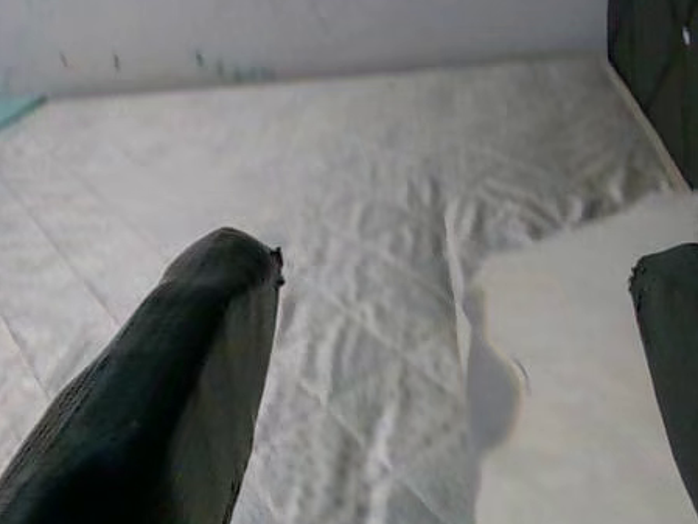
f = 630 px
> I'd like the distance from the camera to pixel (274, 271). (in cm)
About 10.1 cm from the camera.
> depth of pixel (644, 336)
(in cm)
Roughly 10.1 cm.
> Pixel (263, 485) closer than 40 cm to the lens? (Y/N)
N
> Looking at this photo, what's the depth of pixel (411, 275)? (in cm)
Estimated at 74.3 cm.
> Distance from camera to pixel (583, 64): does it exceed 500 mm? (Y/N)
Y
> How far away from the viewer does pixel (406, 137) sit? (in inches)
The camera is 40.5 in from pixel (406, 137).
